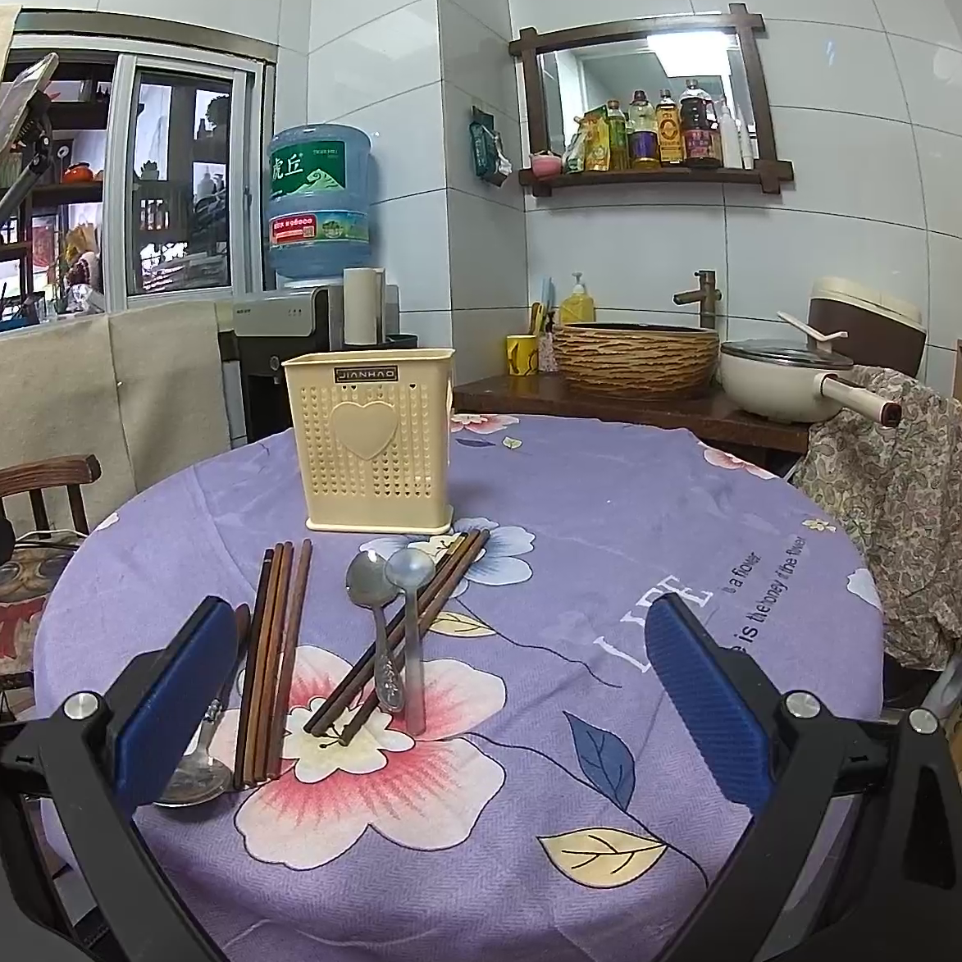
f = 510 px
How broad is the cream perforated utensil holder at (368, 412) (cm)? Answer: 13.3 centimeters
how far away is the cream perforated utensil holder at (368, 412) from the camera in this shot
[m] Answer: 0.412 meters
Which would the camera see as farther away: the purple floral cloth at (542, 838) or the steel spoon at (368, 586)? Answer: The steel spoon
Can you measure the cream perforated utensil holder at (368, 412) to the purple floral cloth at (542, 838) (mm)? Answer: 333 millimeters
